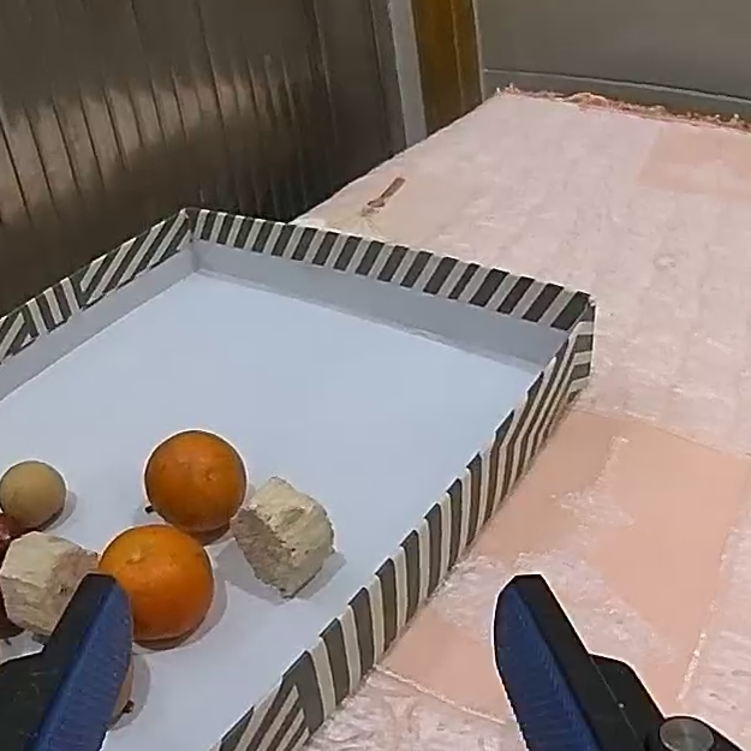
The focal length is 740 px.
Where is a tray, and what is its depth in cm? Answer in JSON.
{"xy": [399, 381], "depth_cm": 29.8}
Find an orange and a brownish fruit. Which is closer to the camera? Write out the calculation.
Orange: at (165, 571), depth: about 20.1 cm
Brownish fruit: at (191, 480), depth: about 22.9 cm
Depths: 20.1 < 22.9
Closer to the camera: orange
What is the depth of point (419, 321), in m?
0.318
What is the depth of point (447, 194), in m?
0.454
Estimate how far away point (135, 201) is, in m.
0.529
